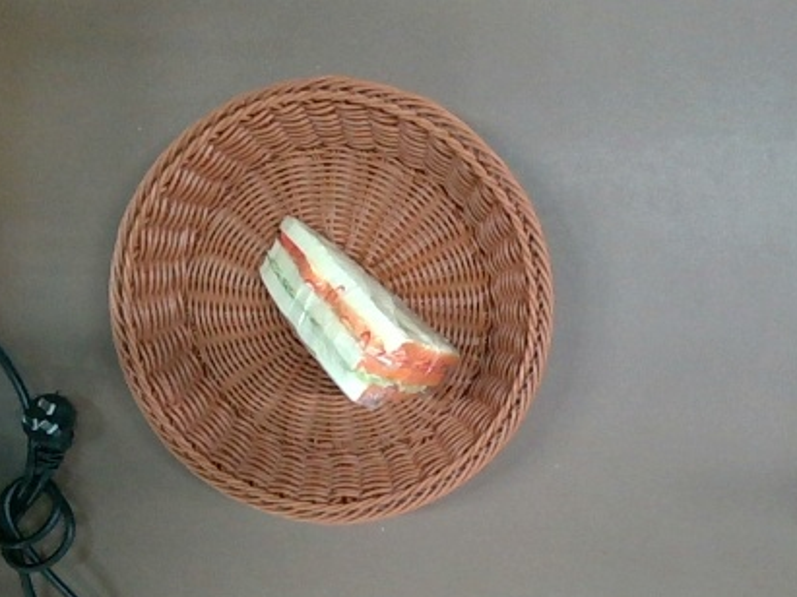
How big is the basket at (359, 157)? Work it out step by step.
Actual size ≈ 29.3 cm
Edges: (331, 78), (331, 522)
Size in the image = 522 - 78 = 444 px
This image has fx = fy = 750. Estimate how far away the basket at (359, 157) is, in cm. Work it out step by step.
Distance from the camera = focal length * actual size / size in the image = 750 * 29.3 / 444 = 49.5 cm
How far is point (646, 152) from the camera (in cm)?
52.6
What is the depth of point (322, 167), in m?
0.518
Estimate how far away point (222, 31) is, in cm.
51.8
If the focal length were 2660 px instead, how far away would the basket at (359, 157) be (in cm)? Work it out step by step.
Distance from the camera = focal length * actual size / size in the image = 2660 * 29.3 / 444 = 175.5 cm
